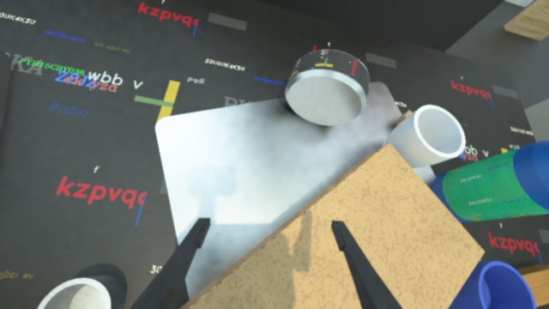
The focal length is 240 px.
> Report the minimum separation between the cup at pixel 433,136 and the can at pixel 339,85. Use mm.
~44 millimetres
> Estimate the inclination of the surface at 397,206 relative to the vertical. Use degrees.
~90°
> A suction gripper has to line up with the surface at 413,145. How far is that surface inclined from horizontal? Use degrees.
~89°
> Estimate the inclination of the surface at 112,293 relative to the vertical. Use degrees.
~2°
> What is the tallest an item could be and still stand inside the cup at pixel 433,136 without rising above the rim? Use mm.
~61 millimetres
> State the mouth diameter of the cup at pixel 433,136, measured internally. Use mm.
~50 millimetres
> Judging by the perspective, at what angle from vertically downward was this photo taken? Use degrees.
~25°
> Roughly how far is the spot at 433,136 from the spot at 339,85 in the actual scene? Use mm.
~137 millimetres
